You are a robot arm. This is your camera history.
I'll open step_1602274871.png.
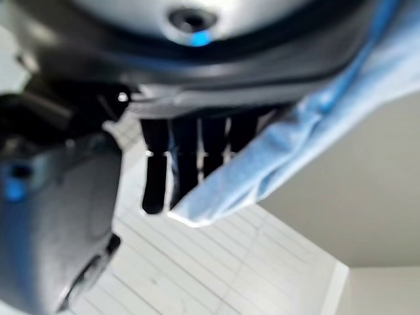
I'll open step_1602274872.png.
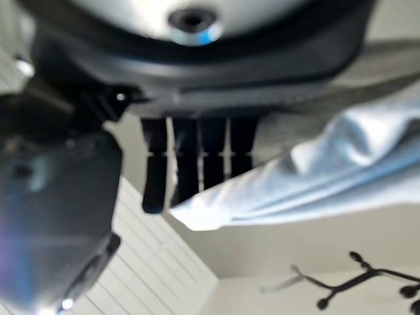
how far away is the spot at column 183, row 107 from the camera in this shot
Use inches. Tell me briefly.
Roughly 2.9 inches.
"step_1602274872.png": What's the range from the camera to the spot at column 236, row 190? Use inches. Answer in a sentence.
It's 3.2 inches away.
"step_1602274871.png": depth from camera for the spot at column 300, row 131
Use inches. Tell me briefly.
Somewhere near 3.0 inches.
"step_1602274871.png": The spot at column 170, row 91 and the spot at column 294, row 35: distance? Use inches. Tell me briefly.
1.5 inches or so.
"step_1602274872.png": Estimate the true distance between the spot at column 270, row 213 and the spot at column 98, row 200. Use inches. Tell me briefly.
Just about 2.5 inches.
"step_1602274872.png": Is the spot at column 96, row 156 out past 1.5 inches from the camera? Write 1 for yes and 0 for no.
1
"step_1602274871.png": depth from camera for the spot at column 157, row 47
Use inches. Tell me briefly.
2.0 inches, roughly.
